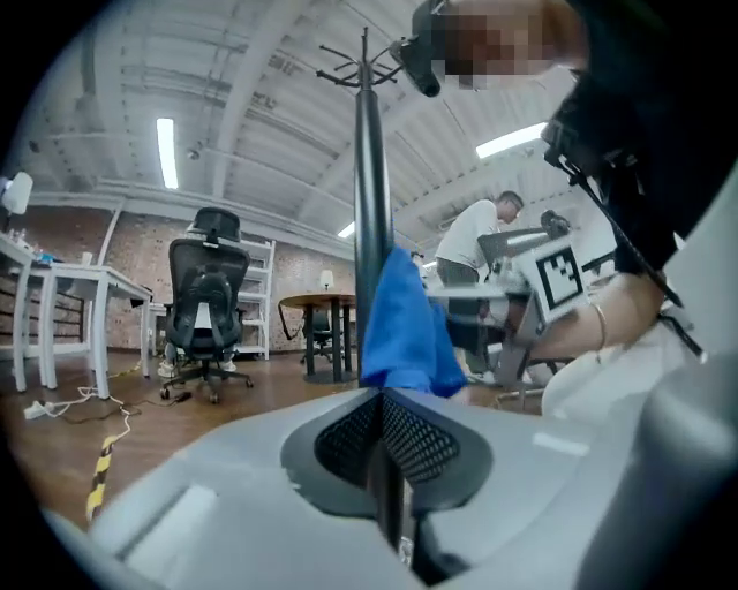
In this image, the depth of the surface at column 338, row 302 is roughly 1.507 m.
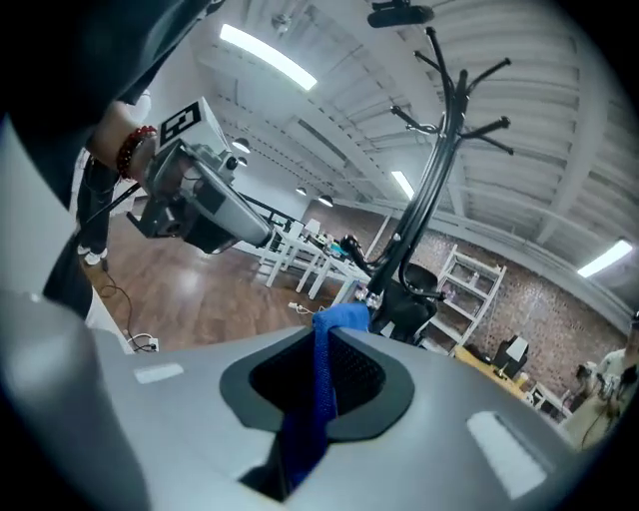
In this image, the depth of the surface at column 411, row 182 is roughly 2.809 m.
